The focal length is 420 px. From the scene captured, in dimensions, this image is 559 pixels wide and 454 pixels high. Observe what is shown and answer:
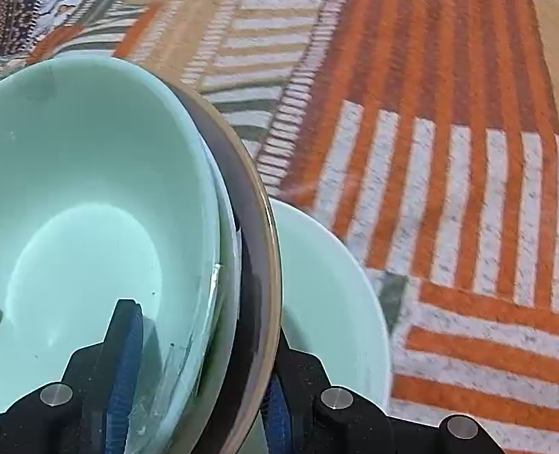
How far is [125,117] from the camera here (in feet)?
0.374

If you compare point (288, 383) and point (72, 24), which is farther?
point (72, 24)

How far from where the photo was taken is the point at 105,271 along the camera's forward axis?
13.1 centimetres

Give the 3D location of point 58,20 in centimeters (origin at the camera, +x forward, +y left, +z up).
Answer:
(63.5, 38.7, 38.2)

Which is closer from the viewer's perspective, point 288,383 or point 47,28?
point 288,383

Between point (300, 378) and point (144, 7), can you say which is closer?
point (300, 378)

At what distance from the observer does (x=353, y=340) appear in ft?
0.596

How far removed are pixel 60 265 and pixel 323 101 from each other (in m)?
0.195

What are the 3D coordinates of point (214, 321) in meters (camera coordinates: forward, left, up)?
(0.080, 0.012, -0.018)

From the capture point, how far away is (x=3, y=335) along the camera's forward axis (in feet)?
0.427

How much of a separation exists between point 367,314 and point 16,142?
159 millimetres

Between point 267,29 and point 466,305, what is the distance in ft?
0.868

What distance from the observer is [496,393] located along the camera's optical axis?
0.575 feet

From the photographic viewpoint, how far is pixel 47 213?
0.141 metres

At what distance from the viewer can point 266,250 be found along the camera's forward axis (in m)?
0.093

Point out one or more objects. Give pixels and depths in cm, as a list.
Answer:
- brown-rimmed plate [257,280]: 9.1 cm

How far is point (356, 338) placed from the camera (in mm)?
181

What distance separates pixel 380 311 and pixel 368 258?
0.136 ft
